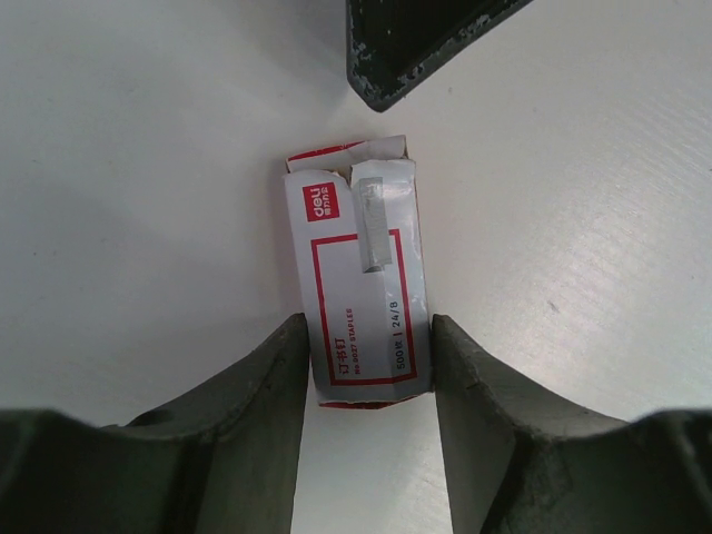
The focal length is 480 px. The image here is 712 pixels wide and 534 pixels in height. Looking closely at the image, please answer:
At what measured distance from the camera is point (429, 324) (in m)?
0.151

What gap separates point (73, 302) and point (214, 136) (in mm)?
68

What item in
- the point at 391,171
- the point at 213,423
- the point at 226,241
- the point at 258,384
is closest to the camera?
the point at 213,423

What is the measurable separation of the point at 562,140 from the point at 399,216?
2.43 inches

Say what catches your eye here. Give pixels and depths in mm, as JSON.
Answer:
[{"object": "red-and-white box sleeve", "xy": [364, 295], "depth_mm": 134}]

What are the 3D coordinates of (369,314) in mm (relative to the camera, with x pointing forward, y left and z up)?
(133, -4, -13)

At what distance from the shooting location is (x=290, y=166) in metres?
0.143

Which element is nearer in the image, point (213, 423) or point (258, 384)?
point (213, 423)

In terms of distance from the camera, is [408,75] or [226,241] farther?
[226,241]

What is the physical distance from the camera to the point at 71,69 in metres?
0.150

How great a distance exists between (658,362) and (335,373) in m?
0.107

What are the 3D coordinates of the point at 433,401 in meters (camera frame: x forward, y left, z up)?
(0.155, -0.025, -0.044)

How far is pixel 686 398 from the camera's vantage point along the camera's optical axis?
0.154m

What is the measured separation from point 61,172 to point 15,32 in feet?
0.143

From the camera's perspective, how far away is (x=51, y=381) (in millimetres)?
156

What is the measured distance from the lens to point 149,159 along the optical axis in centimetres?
15.1

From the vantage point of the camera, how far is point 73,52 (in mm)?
149

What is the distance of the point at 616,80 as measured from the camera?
0.147 m
